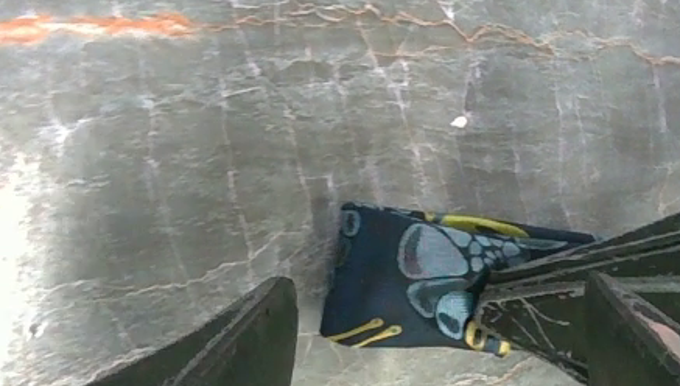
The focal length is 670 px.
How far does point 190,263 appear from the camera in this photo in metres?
0.182

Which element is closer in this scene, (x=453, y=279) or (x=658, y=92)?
(x=453, y=279)

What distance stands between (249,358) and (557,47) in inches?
6.00

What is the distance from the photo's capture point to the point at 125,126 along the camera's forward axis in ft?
0.586

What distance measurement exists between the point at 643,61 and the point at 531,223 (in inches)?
2.89

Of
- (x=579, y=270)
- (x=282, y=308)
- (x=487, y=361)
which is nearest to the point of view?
(x=282, y=308)

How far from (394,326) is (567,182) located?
0.271 ft

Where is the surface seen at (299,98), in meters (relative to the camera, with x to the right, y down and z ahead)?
(-0.010, -0.026, 0.191)

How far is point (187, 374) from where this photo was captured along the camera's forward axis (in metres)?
0.095

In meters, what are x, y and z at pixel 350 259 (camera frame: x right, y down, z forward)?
(0.003, 0.017, 0.175)

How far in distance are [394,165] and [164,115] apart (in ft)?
0.209

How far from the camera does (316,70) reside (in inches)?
7.58

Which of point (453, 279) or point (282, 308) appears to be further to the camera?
point (453, 279)

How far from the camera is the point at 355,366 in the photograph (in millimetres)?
193

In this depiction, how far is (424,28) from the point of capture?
7.94 inches

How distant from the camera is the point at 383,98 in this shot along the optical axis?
198 millimetres

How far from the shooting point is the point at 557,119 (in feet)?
0.704

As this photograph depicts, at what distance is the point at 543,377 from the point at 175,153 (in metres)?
0.132

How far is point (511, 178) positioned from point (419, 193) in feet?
0.105

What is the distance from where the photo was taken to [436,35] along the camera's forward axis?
0.203 m

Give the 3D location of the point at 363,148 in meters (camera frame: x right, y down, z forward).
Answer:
(0.007, -0.013, 0.196)

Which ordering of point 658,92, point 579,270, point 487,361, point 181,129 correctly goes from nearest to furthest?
point 579,270
point 181,129
point 487,361
point 658,92

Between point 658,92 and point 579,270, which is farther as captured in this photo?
point 658,92
